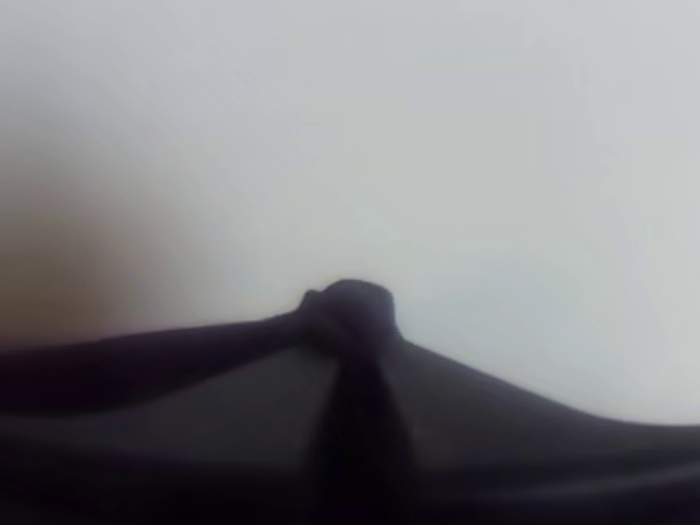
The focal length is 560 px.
the spot at [43, 41] depth from viewpoint: 10 in
distant one of the spot at [507, 0], the spot at [20, 252]: the spot at [20, 252]
the spot at [519, 203] observed depth: 11 in
est. distance the spot at [507, 0] to the spot at [519, 203]: 4 in
the spot at [466, 331]–the spot at [648, 393] distance: 5 in
the spot at [273, 118] z-depth: 10 in
